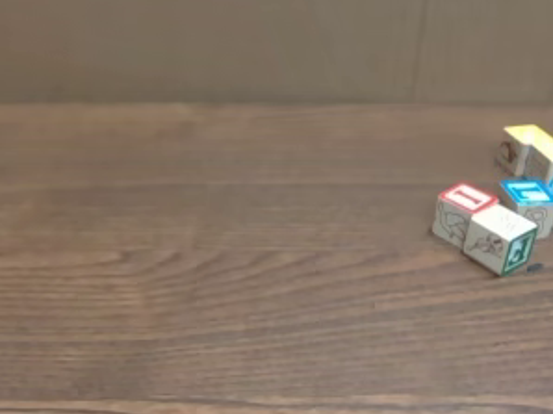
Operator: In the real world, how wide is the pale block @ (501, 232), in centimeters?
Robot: approximately 4.1 cm
